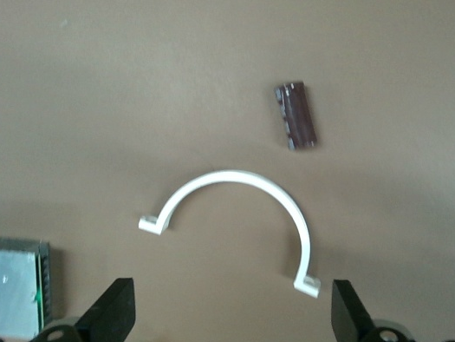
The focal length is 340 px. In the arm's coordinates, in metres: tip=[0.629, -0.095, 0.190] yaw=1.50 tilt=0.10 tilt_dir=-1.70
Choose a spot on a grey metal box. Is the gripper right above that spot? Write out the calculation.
Grey metal box: pixel (9, 285)
Where the gripper would land: (263, 213)
Offset right in the image ≈ -0.275 m
Offset up in the image ≈ -0.074 m
Image right, in the arm's axes = (cos(yaw), sin(yaw)) = (cos(1.50), sin(1.50)) = (0.071, 0.997)
Image up, in the arm's axes = (-sin(yaw), cos(yaw)) = (-0.997, 0.071)
Move = offset right · image right + offset up · image up = -0.275 · (0.071, 0.997) + (-0.074) · (-0.997, 0.071) = (0.054, -0.279) m
New position = tip + move = (0.629, -0.095) + (0.054, -0.279) = (0.683, -0.374) m
Length of the move = √(0.054² + (-0.279)²) = 0.284 m
Lined up (within 0.02 m)? 0.284 ≥ 0.02, so no
